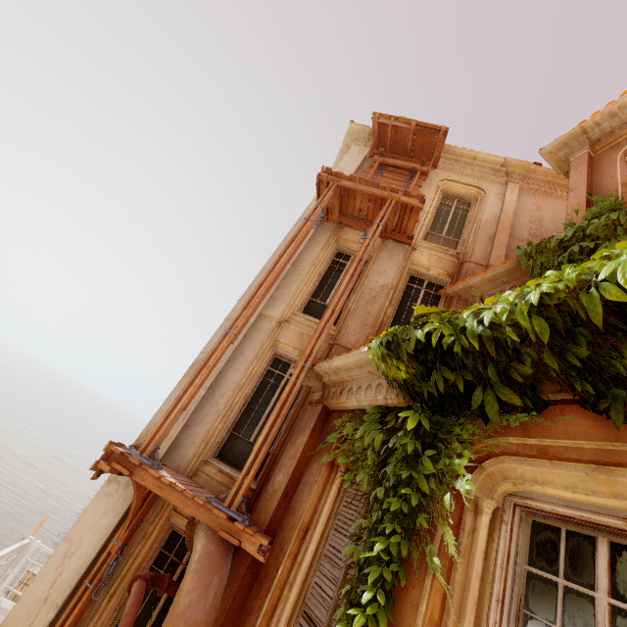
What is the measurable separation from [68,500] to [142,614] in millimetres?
65103

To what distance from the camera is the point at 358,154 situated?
1125cm

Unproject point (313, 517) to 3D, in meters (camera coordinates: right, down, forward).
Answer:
(0.01, 2.72, 4.18)

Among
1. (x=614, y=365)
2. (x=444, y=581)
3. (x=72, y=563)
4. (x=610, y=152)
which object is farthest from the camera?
(x=610, y=152)

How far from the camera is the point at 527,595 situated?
221 cm

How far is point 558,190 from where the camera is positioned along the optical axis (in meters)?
9.97

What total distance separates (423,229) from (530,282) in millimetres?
7716

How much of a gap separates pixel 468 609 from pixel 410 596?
42 cm

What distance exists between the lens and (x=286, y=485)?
4668 millimetres

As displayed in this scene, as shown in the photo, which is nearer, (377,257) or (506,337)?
(506,337)

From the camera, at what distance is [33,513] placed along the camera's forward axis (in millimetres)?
41188

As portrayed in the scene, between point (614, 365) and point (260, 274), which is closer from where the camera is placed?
point (614, 365)

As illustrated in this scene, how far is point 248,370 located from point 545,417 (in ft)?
18.9

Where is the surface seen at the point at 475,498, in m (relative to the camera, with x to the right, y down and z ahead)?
(1.33, 1.51, 2.57)

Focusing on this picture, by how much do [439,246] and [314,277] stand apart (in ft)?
12.7

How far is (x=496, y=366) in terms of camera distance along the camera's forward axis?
251 centimetres

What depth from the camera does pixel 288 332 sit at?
7.70 metres

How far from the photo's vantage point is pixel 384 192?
7.84 metres

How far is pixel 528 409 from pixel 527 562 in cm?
112

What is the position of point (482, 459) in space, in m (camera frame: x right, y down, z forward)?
(1.42, 1.23, 2.64)

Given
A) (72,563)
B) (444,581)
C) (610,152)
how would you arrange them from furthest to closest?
(610,152) → (72,563) → (444,581)

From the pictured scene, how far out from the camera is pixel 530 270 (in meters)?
5.96

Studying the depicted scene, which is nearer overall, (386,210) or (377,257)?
(386,210)
